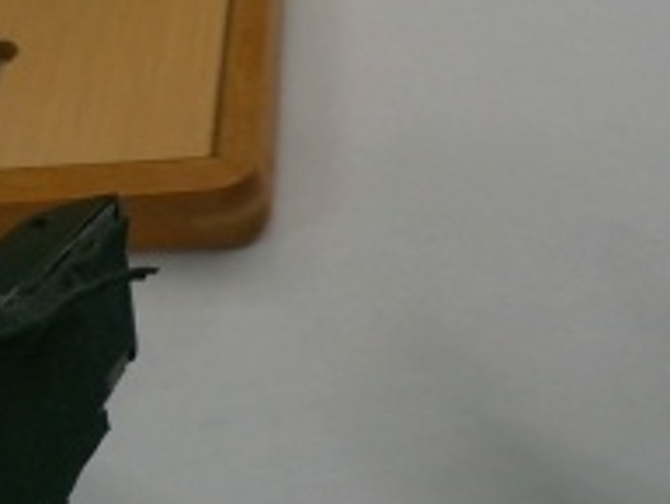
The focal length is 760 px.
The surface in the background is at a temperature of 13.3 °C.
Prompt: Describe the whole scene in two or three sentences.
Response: A light wooden panel with a darker, orange-brown wooden frame comes in from the upper left, with one rounded corner visible. In front of it at the lower left is a dark greenish-black gripper finger with a ragged edge and a loose strand sticking out. The rest of the view is a plain, pale grey surface, and the picture is somewhat blurry.

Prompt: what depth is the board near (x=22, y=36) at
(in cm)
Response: 17

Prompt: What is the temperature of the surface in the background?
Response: 13.3 °C

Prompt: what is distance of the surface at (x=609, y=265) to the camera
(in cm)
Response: 15

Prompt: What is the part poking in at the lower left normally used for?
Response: Gripping and holding things.

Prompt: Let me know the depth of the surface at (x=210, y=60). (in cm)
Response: 16

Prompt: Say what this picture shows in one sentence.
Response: The rounded corner of a framed wooden board on a pale grey surface, with a dark, ragged-edged gripper finger at the lower left.

